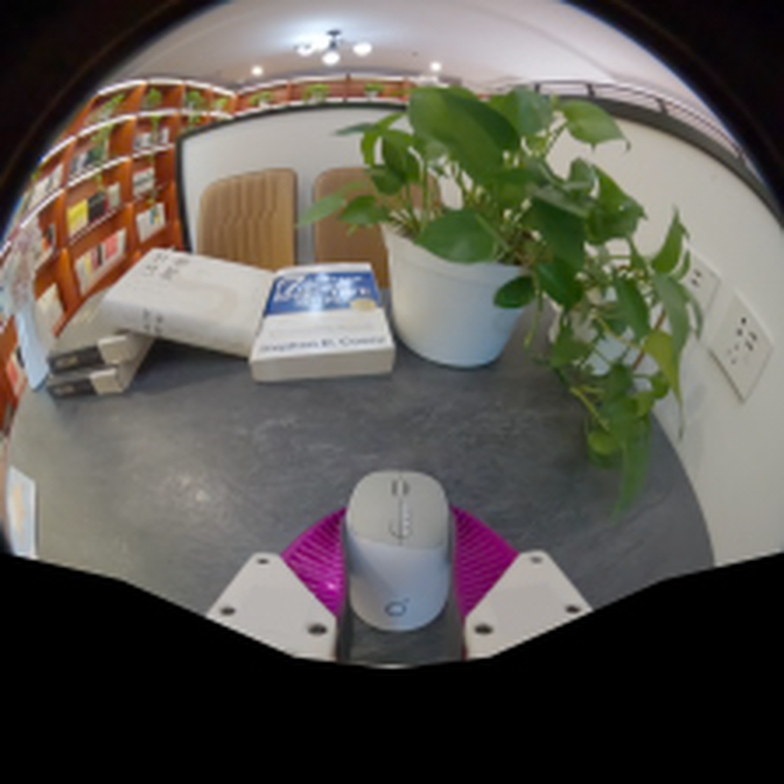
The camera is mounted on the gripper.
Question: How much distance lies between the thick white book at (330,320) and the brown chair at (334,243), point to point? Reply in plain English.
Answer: The vector from the thick white book at (330,320) to the brown chair at (334,243) has a length of 59.7 cm.

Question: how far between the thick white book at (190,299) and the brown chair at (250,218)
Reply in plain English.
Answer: The real-world distance between the thick white book at (190,299) and the brown chair at (250,218) is approximately 87.6 cm.

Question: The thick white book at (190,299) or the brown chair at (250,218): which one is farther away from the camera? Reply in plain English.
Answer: As for the thick white book at (190,299) and the brown chair at (250,218), the farther away is the brown chair.

